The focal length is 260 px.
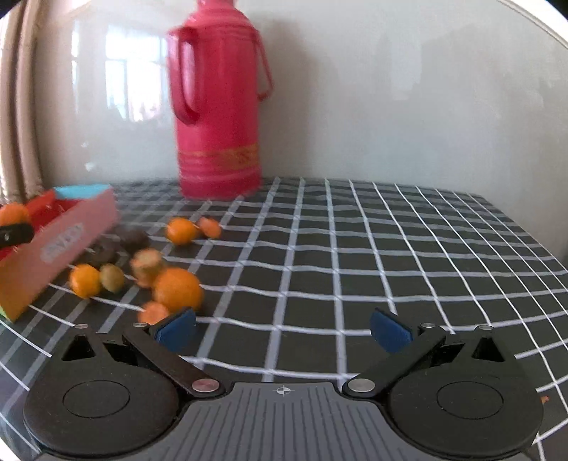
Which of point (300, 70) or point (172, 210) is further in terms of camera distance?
point (300, 70)

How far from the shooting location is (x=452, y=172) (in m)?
0.473

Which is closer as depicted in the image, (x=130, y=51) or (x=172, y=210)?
(x=172, y=210)

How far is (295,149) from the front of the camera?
49.7 centimetres

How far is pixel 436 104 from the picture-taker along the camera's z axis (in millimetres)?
415

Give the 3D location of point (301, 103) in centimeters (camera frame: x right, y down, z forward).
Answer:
(3.6, -26.9, 45.4)

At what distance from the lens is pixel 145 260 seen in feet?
0.724

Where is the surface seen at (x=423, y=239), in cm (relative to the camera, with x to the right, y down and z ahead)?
(17.8, -0.7, 30.2)

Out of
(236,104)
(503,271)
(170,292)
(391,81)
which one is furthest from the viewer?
(391,81)

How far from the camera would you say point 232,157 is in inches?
15.35

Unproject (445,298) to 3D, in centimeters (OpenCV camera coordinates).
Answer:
(14.9, 4.9, 20.7)

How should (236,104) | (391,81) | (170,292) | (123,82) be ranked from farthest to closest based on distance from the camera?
(123,82), (391,81), (236,104), (170,292)

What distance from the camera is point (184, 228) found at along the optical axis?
10.89 inches

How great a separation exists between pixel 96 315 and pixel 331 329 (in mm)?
198

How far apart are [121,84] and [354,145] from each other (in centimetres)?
54.4

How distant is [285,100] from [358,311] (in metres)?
0.417

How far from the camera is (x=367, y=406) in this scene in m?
0.049

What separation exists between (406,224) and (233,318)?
26.5 cm

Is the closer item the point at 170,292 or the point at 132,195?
the point at 170,292

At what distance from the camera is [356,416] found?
0.046 metres

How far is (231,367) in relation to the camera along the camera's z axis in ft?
0.512

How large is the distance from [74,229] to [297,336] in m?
0.286

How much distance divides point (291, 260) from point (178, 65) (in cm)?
29.4
